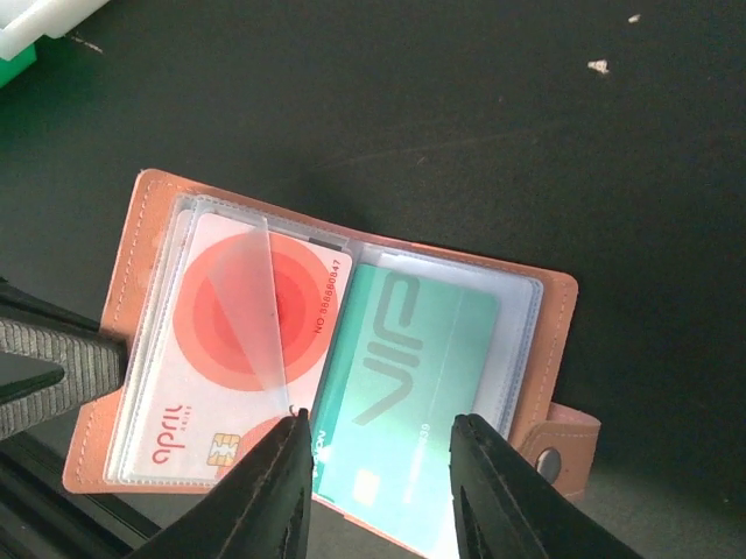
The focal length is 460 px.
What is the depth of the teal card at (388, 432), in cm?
16.1
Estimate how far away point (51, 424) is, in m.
0.240
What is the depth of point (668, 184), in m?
0.140
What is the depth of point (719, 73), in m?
0.138
